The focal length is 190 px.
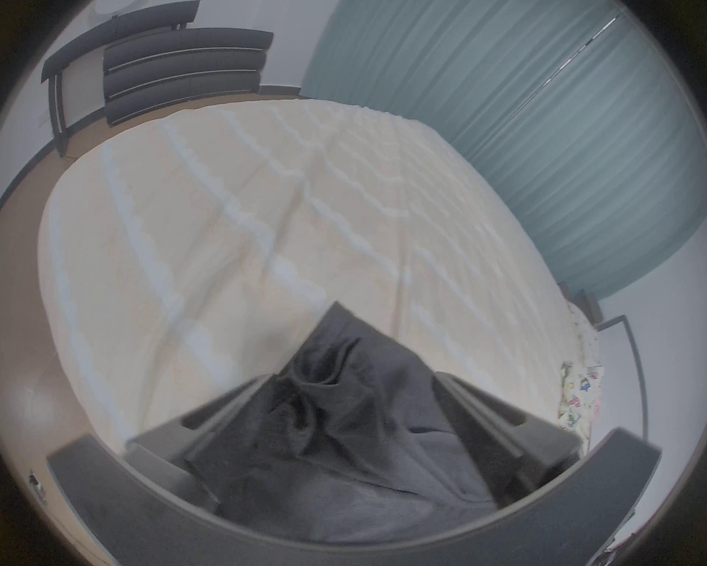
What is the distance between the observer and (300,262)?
0.147 m

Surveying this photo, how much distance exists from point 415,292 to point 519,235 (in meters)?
0.898

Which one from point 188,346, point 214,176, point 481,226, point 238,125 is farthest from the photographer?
point 481,226

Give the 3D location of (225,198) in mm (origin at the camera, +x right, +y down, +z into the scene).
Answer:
(-110, -73, 139)

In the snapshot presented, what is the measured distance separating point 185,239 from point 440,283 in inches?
10.00

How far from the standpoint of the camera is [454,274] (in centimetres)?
24.2

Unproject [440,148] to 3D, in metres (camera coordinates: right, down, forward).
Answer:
(0.369, -0.563, 0.657)

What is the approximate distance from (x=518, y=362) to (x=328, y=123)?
531mm

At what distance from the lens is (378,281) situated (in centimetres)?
17.4

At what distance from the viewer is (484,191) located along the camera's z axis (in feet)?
2.206

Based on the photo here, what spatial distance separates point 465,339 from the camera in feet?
0.652

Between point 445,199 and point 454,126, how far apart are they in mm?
1258

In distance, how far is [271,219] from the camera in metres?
0.151

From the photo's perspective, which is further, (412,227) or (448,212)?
(448,212)

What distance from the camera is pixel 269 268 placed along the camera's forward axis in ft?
0.436

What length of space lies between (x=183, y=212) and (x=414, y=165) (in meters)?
0.419

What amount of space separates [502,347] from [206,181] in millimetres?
413

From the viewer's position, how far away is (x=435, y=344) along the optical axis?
0.175 meters

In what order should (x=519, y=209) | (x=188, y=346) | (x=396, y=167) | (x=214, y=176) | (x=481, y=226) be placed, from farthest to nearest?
(x=519, y=209)
(x=481, y=226)
(x=396, y=167)
(x=214, y=176)
(x=188, y=346)

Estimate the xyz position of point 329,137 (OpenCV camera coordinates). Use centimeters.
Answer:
(-3.8, -23.6, 26.4)

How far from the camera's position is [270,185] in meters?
0.168

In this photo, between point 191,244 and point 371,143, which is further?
point 371,143

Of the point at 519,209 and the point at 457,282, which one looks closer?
the point at 457,282
